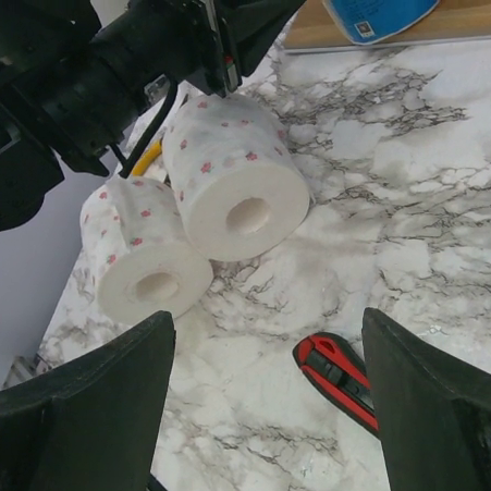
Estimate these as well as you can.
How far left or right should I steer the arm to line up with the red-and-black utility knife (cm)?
Right by 3.7 centimetres.

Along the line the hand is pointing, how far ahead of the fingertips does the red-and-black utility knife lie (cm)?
Approx. 6.8 centimetres.

